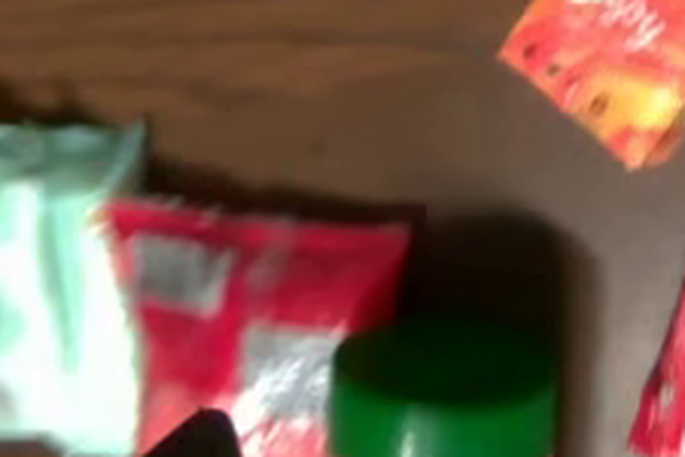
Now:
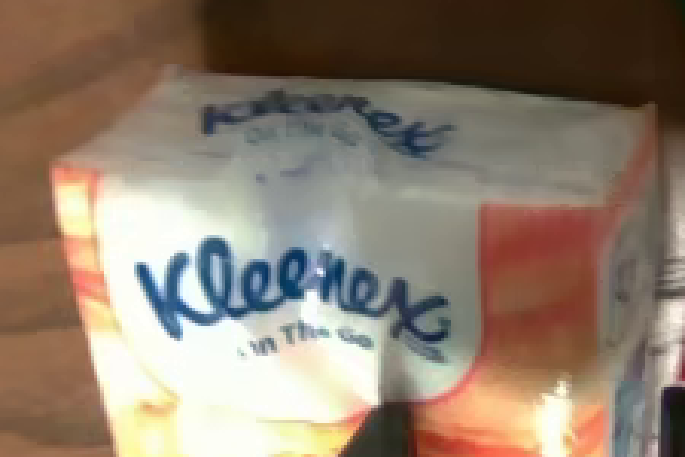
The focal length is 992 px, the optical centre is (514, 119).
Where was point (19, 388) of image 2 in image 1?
[427, 18]
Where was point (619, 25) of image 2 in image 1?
out of view
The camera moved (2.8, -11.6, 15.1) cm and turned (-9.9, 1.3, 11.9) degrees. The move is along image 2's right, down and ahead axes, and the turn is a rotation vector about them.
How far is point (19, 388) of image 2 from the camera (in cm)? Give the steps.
Match in image 1: (427, 18)
Lens distortion: small
Corrected for the turn = (427, 18) rotated by (9.9, -1.3, -11.9) degrees = (363, -136)
Disparity in y = -136 - 388 = -524 px
Pixels from centre = -136 - 119 = -255 px
Depth = (focal length * move down - pixels from centre * move ahead) / disparity = (992 * (-11.6) - (-255) * 15.1) / (-524) = (-11507.2 - (-3850.5)) / (-524) = -7656.7 / (-524) = 14.6 cm
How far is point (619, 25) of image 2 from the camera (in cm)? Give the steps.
Match in image 1: out of view, so can't triangulate
Depth by eye ~ 9.7 cm
